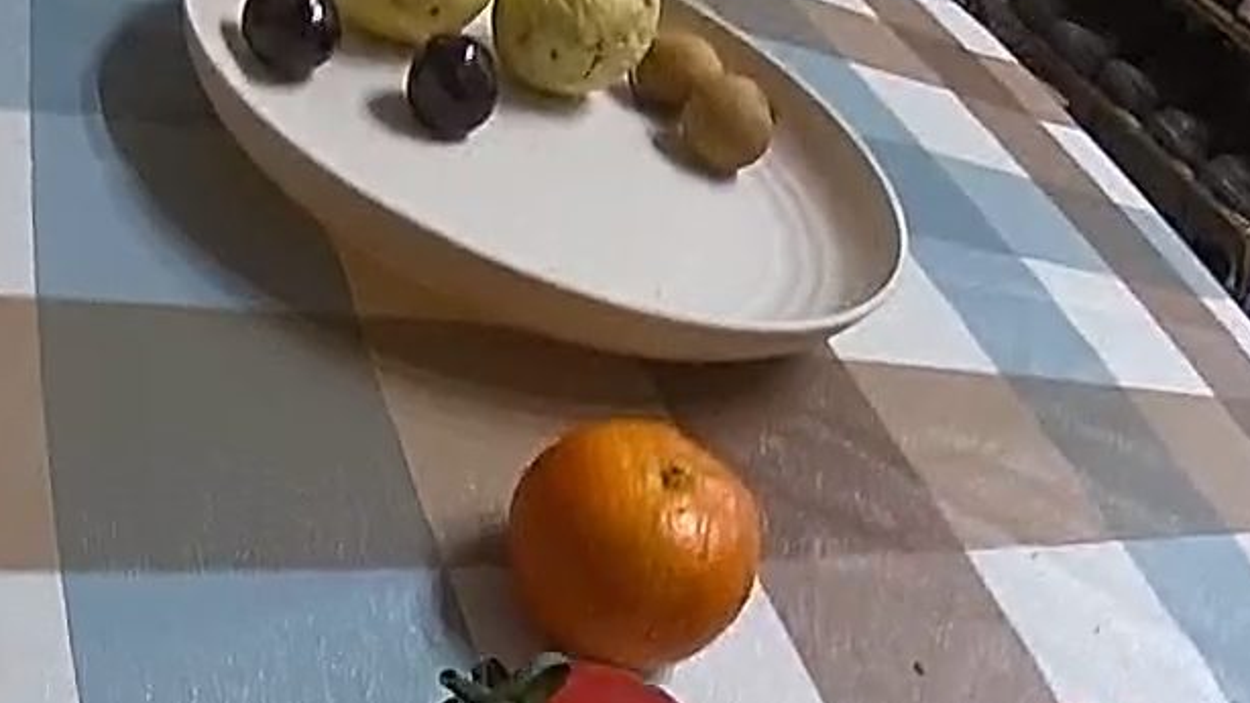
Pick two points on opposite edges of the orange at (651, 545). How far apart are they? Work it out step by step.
Real size ≈ 4.6 cm
Edges: (507, 545), (758, 545)
Size in pixels = 758 - 507 = 251 px
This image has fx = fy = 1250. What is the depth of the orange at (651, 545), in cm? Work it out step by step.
Depth = focal length × real size / size in pixels = 1250 × 4.6 / 251 = 22.9 cm
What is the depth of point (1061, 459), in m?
0.379
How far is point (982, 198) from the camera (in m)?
0.519
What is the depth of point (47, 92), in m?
0.299
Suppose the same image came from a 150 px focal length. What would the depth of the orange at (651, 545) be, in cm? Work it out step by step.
Depth = focal length × real size / size in pixels = 150 × 4.6 / 251 = 2.7 cm
